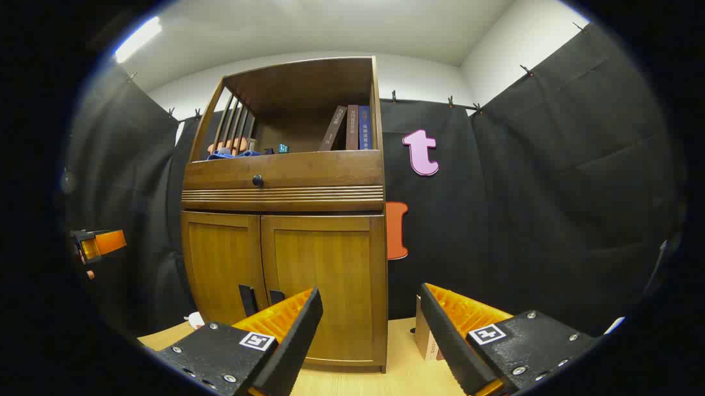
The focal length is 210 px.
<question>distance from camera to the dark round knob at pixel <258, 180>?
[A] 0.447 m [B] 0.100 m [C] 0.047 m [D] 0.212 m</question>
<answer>A</answer>
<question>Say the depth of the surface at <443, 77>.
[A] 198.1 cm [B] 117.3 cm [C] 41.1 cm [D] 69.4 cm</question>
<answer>A</answer>
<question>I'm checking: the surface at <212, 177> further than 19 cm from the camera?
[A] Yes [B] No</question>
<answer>A</answer>
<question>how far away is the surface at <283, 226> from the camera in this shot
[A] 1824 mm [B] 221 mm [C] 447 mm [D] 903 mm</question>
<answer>C</answer>
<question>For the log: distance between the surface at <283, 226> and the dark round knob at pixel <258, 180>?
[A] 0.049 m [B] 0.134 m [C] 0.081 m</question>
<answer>B</answer>
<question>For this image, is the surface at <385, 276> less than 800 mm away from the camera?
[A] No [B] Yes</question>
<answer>B</answer>
